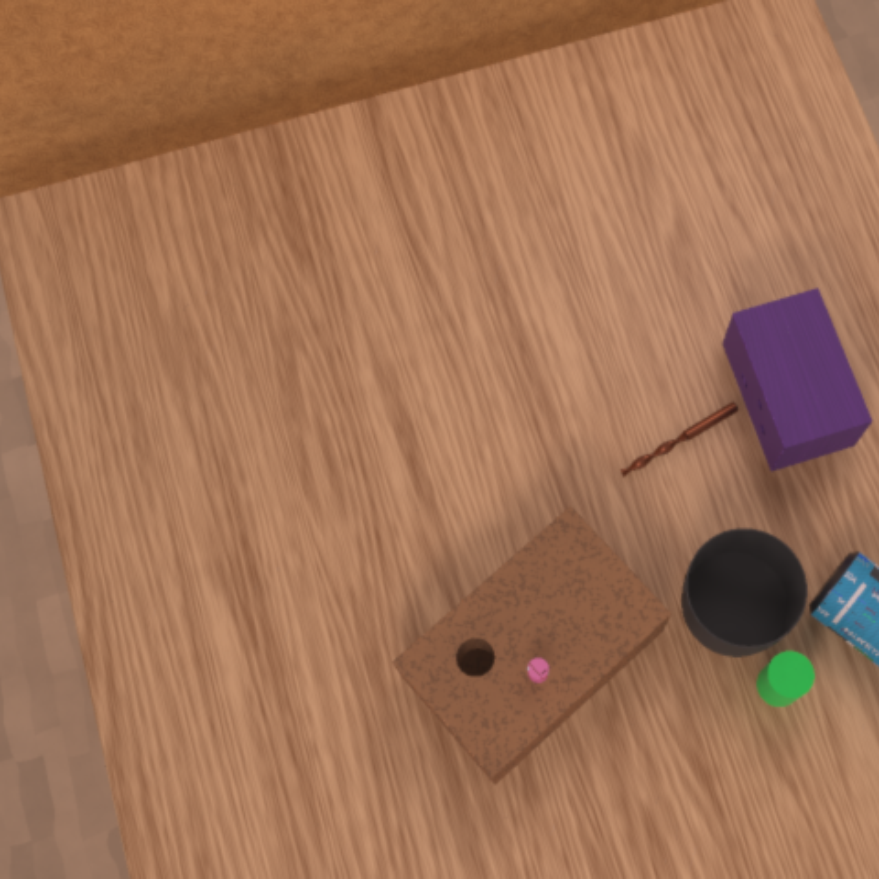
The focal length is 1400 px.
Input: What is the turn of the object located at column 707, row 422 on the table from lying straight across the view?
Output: 30 deg
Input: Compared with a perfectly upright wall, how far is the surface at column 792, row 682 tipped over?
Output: 90 deg
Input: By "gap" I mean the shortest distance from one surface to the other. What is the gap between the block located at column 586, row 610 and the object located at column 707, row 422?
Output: 2.1 in
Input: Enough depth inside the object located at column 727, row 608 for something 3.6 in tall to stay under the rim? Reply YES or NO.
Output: NO
